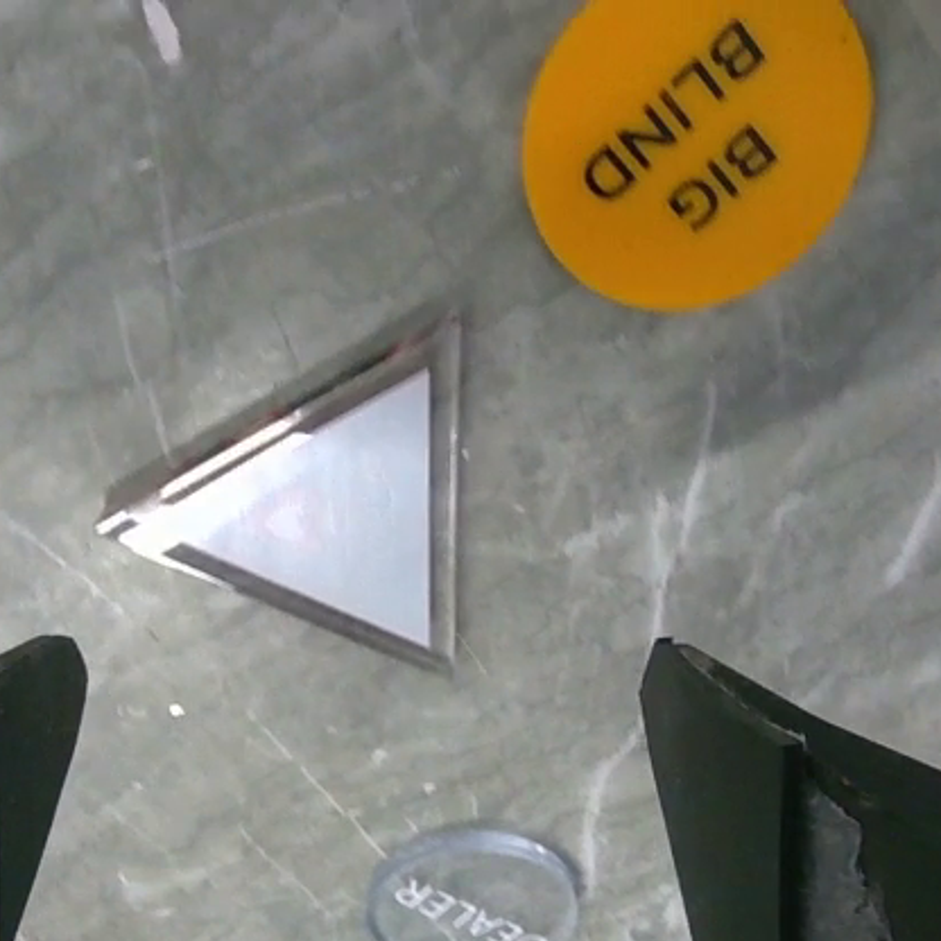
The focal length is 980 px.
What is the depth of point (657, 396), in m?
0.163
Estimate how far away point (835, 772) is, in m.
0.091
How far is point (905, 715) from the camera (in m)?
0.203
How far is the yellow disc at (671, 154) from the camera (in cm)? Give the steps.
Physical span ≈ 4.8 cm
Edges: (523, 154), (862, 154)
Apparent span = 862 - 523 = 339 px
Depth = focal length * physical span / apparent span = 980 * 4.8 / 339 = 13.9 cm
